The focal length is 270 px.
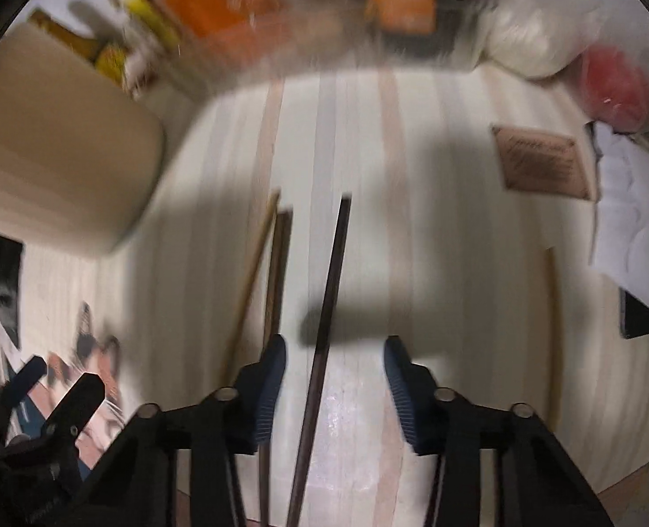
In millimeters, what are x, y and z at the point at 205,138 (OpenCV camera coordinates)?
(-95, -99, 185)

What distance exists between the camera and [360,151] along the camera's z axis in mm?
156

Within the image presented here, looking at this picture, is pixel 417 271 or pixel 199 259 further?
pixel 199 259

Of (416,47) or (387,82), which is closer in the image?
(416,47)

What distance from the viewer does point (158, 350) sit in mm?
169

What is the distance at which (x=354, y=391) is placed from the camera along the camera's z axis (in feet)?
0.451

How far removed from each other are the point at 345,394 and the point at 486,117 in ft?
0.645

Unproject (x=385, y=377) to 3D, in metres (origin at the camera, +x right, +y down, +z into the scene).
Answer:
(0.032, 0.061, 0.135)

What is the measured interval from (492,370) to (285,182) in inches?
6.50

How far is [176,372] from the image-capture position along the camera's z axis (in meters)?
0.163

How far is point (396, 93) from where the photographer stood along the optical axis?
15.7cm

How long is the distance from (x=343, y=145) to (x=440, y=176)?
2.44 inches

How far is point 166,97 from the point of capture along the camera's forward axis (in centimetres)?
21.0

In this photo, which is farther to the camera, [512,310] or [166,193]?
[166,193]

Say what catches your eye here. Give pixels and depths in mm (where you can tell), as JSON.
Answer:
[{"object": "brown card", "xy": [542, 163], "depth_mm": 129}, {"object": "red bag", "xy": [615, 83]}, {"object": "dark phone", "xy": [641, 317]}]

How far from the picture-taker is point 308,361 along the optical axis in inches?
5.72

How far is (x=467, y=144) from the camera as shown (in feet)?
0.467

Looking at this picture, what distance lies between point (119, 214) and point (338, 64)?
0.196m
